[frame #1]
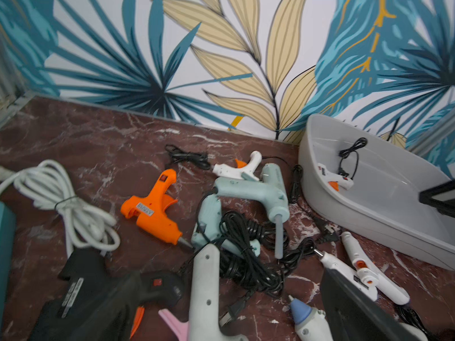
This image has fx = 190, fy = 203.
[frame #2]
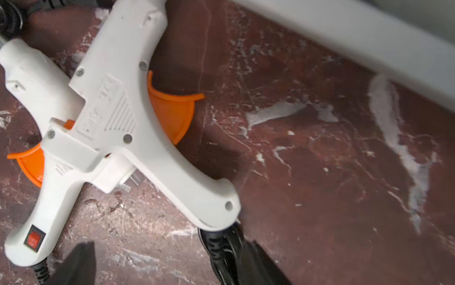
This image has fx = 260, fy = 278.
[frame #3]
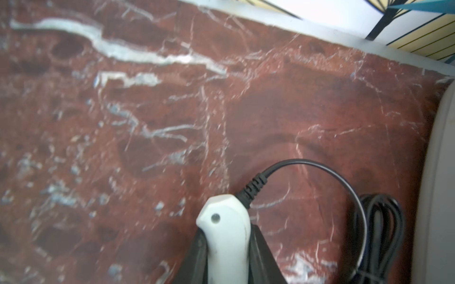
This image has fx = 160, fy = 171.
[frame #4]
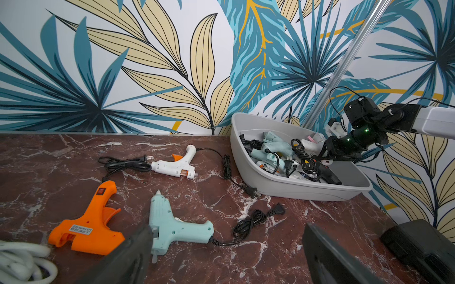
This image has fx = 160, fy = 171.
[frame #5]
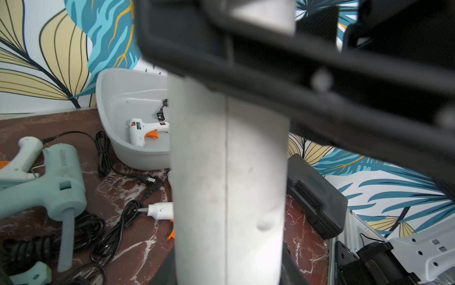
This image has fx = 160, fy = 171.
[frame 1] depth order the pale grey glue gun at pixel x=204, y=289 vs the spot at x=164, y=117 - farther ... The spot at x=164, y=117
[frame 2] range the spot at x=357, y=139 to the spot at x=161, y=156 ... 4.4 inches
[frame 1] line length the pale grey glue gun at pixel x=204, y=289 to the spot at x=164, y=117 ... 16.7 inches
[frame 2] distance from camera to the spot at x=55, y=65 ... 5.4 inches
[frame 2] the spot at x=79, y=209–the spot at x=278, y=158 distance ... 5.4 inches
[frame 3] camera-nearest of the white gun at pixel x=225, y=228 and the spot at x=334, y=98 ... The white gun at pixel x=225, y=228
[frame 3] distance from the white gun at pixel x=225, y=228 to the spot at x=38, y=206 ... 4.0 inches
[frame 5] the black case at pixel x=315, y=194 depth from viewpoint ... 19.7 inches
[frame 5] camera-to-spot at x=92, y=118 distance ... 16.2 inches
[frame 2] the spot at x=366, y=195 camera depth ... 7.1 inches
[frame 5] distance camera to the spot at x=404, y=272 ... 11.4 inches
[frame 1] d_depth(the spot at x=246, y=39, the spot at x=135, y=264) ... 5.7 inches
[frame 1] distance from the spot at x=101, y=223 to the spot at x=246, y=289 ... 8.8 inches
